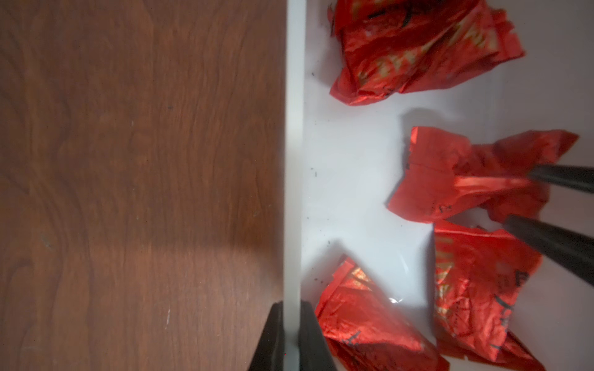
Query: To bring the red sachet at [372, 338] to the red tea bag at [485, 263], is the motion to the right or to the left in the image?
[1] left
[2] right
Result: [2] right
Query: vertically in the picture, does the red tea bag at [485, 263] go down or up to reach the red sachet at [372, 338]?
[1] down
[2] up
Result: [1] down
